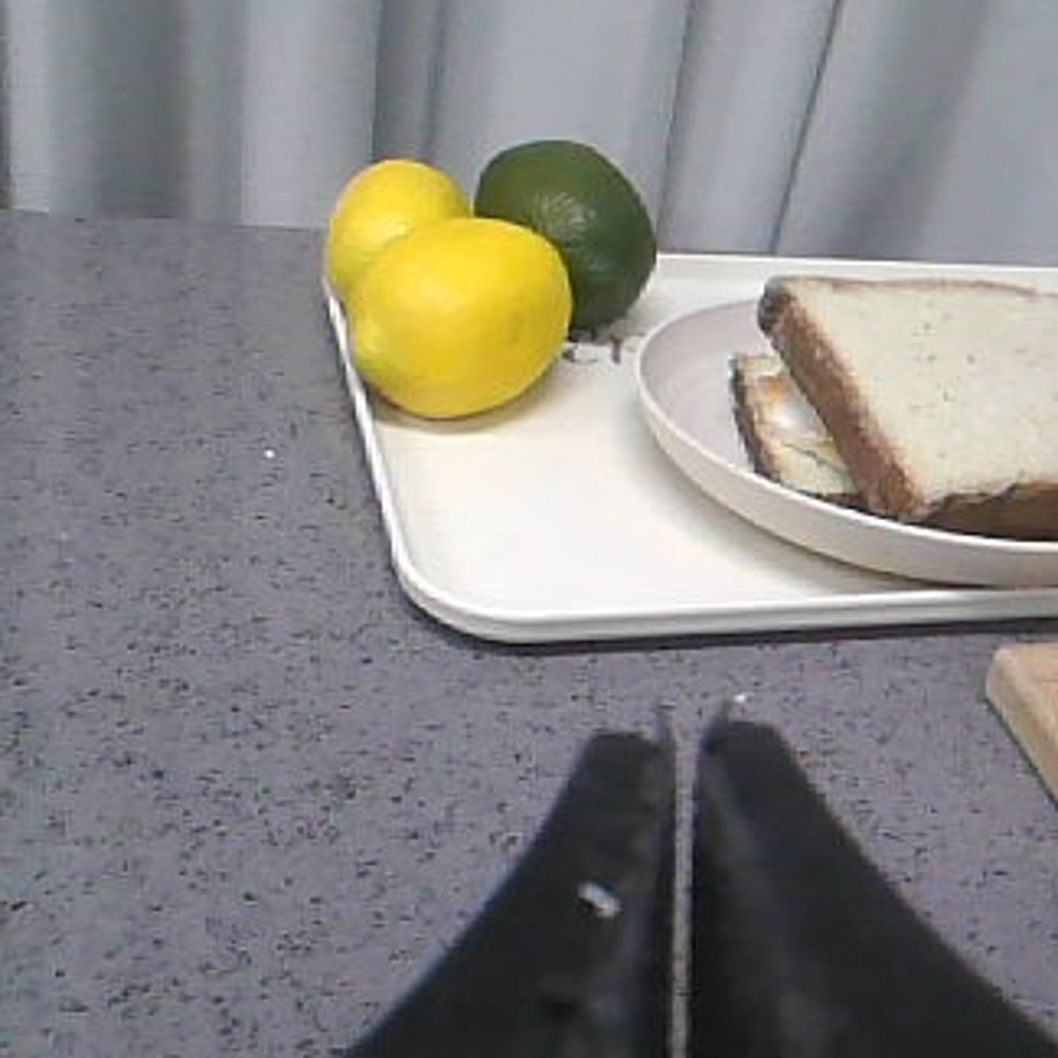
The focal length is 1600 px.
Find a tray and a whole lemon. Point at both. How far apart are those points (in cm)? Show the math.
Tray: pixel (540, 517), depth ≈ 49.2 cm
Whole lemon: pixel (462, 311), depth ≈ 50.9 cm
Difference across the image ≈ 7.0 cm
Depth difference = 50.9 - 49.2 = 1.7 cm
Distance = √(difference across the image² + depth difference²) = √(7.0² + 1.7²) = 7.2 cm
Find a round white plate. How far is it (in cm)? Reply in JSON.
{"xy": [700, 386], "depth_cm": 59.8}
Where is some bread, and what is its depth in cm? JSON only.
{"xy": [991, 409], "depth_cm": 49.5}
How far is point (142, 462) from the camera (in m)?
0.49
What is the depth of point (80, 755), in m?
0.37
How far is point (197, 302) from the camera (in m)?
0.60
